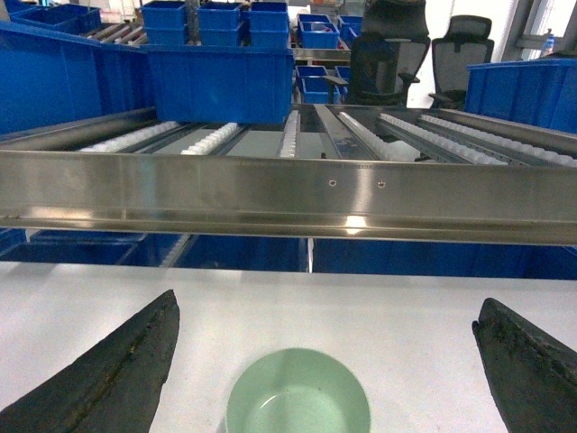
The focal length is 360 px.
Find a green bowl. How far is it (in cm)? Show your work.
Pixel: (297, 397)
Endpoints: (232, 390), (363, 390)
Apparent size = 363 - 232 = 131 px
Actual size ≈ 11.8 cm
Distance from the camera = focal length × actual size / apparent size = 360 × 11.8 / 131 = 32.4 cm
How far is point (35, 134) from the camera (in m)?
0.570
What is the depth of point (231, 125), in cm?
85.6
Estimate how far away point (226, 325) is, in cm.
43.6
